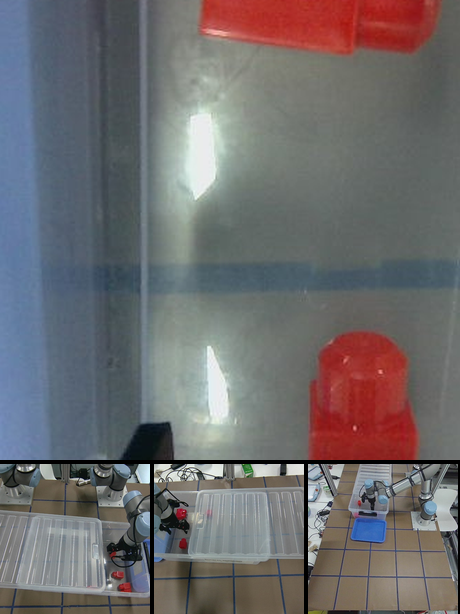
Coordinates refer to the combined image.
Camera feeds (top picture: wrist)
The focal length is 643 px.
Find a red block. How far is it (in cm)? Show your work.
Position in the image: (363, 438)
Edge pixels: (309, 433), (417, 433)
Size in the image = 417 - 309 = 108 px
True size ≈ 3.3 cm
Distance = focal length * true size / size in the image = 643 * 3.3 / 108 = 19.6 cm
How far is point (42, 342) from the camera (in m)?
0.19
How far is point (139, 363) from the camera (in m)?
0.22
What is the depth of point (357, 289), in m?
0.22
